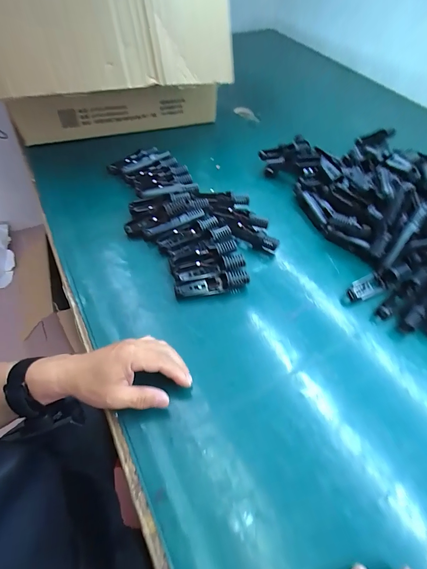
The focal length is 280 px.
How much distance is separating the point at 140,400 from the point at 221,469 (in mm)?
123

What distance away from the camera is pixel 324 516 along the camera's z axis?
29.7 cm

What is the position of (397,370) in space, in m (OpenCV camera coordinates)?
(0.267, 0.126, 0.413)

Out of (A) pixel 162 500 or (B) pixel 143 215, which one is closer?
(A) pixel 162 500

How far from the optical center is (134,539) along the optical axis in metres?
0.477

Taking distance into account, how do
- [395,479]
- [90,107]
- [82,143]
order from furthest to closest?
[82,143]
[90,107]
[395,479]

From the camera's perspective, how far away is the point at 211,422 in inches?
14.12

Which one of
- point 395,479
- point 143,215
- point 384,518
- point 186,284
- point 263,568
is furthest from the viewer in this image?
point 143,215

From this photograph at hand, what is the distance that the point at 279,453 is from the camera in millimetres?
334

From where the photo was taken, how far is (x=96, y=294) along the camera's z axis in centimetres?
45.6

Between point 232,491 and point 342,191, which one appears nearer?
point 232,491

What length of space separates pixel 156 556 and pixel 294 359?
0.893ft

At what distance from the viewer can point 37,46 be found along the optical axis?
367 millimetres

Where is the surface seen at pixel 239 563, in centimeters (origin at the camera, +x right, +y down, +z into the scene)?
(2.6, 27.6, 28.0)

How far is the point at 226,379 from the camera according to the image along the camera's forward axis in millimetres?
394

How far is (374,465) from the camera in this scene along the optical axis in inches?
13.50

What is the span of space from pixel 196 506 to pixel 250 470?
0.226 ft

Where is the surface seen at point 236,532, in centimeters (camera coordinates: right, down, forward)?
(2.4, 25.7, 29.4)

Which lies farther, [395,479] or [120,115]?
[120,115]

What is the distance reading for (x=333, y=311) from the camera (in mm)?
468

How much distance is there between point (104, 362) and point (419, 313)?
46.3cm

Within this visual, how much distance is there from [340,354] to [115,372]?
31.8cm

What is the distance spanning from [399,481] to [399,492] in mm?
12
